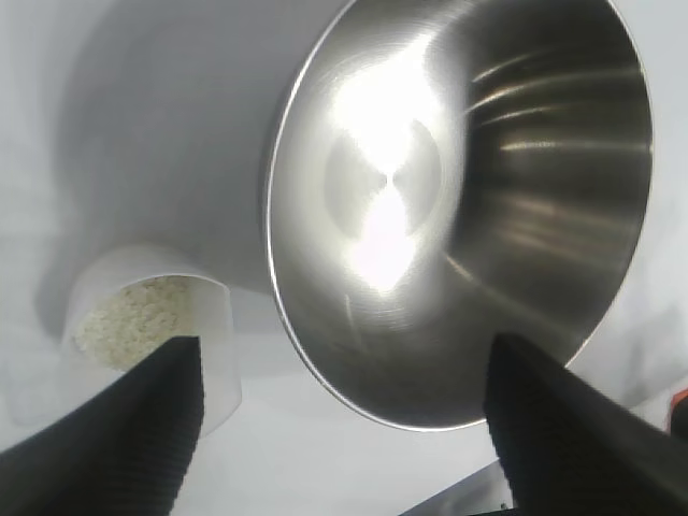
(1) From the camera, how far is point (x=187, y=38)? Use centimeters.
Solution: 27.1 cm.
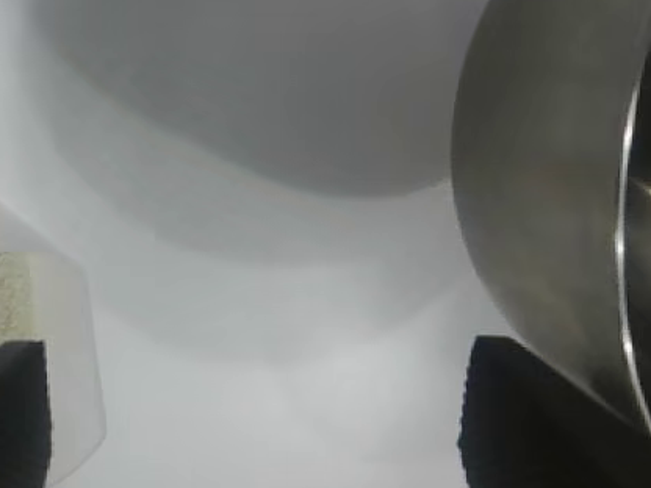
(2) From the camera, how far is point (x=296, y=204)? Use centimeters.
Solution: 34.2 cm.
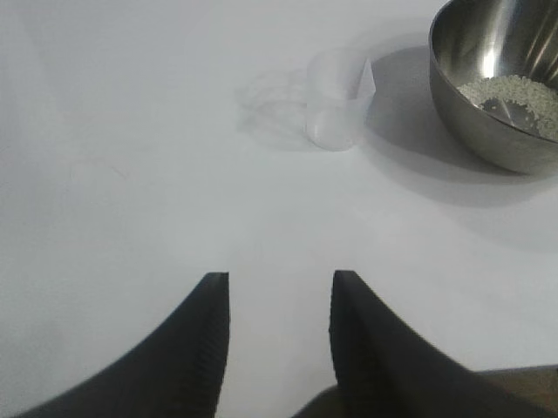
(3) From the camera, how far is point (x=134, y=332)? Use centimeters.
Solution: 34.1 cm.
